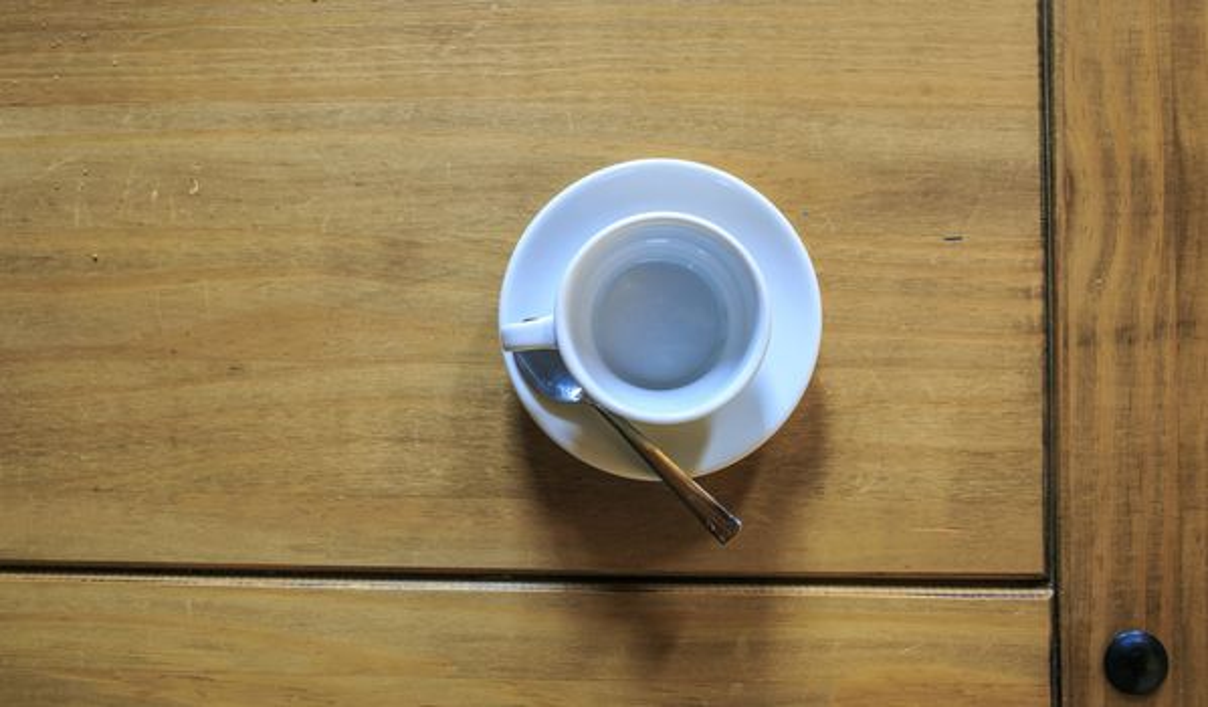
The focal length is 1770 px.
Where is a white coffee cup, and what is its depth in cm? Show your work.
Pixel: (657, 318)
Edge pixels: (501, 334), (768, 308)
Size in the image = sqrt((768 - 501)**2 + (334 - 308)**2) = 268 px
Actual size ~ 11.2 cm
Depth = focal length * actual size / size in the image = 1770 * 11.2 / 268 = 74.0 cm
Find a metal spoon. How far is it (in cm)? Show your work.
Pixel: (649, 451)
Edge pixels: (514, 352), (736, 532)
Size in the image = sqrt((736 - 514)**2 + (532 - 352)**2) = 286 px
Actual size ~ 12.1 cm
Depth = focal length * actual size / size in the image = 1770 * 12.1 / 286 = 74.9 cm
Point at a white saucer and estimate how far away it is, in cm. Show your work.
Pixel: (730, 217)
Edge pixels: (580, 180), (766, 439)
Size in the image = sqrt((766 - 580)**2 + (439 - 180)**2) = 319 px
Actual size ~ 13.5 cm
Depth = focal length * actual size / size in the image = 1770 * 13.5 / 319 = 74.9 cm
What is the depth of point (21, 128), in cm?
79.7
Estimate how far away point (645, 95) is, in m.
0.78
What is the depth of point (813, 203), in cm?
77.9
